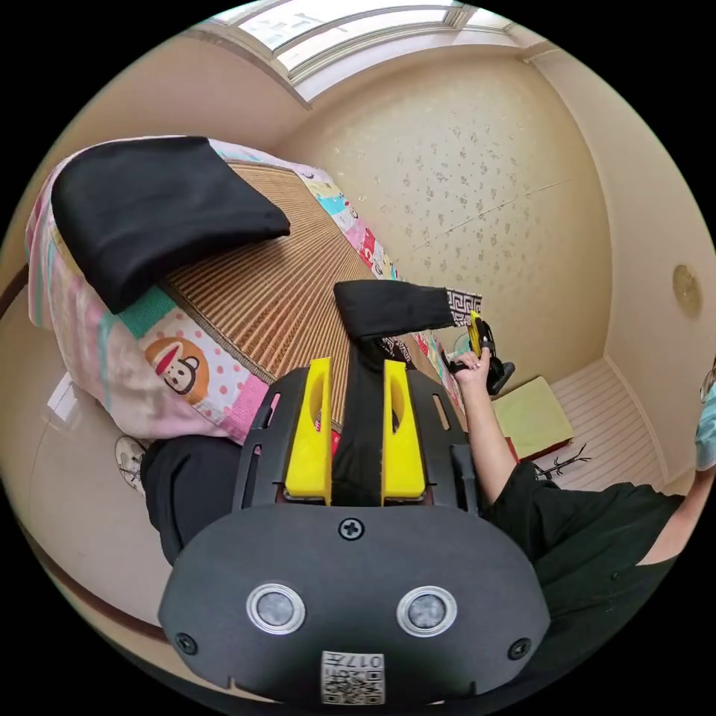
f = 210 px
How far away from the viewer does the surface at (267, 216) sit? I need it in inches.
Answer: 12.2 inches
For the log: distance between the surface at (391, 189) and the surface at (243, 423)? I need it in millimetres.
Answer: 1869 millimetres
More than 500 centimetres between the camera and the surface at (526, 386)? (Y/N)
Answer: N
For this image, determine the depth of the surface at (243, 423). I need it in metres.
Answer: 0.227 metres
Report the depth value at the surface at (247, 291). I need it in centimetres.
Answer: 29.9 centimetres
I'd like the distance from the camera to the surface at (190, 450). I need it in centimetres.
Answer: 19.3 centimetres
